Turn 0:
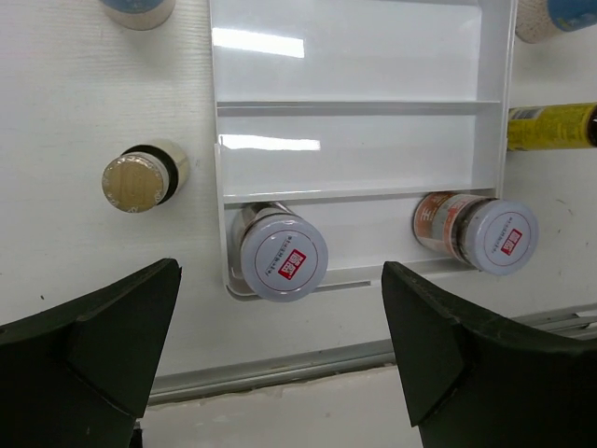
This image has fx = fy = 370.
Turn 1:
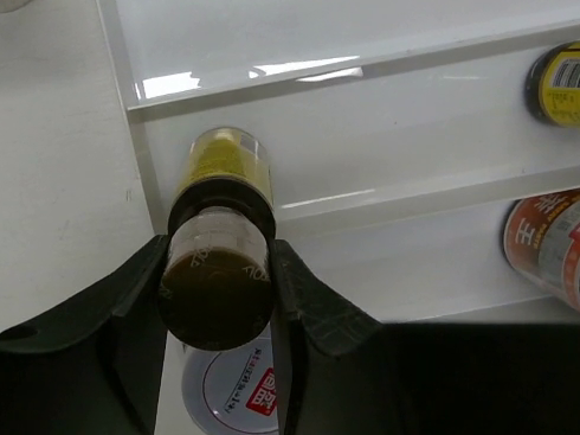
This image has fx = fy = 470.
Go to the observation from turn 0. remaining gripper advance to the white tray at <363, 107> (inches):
8.8
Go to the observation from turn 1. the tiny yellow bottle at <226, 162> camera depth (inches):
6.8
